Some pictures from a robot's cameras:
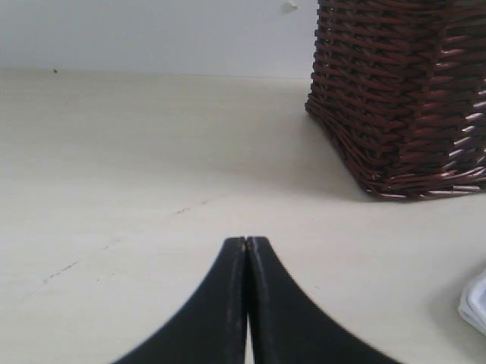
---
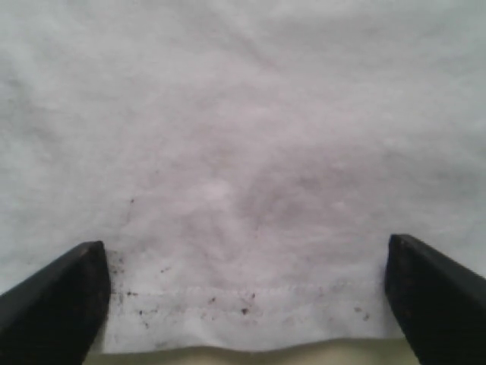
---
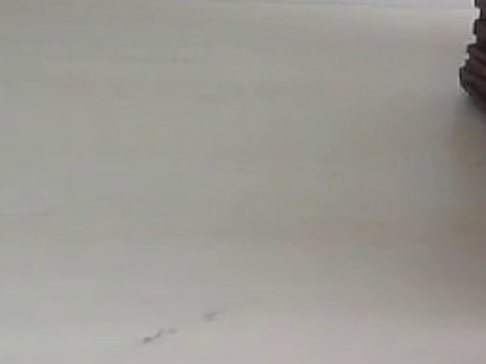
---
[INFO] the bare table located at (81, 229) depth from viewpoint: 438 millimeters.
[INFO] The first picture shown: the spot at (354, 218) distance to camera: 383 millimeters.
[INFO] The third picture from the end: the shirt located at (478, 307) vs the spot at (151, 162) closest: The shirt located at (478, 307).
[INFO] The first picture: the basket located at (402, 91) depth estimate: 352 millimeters.
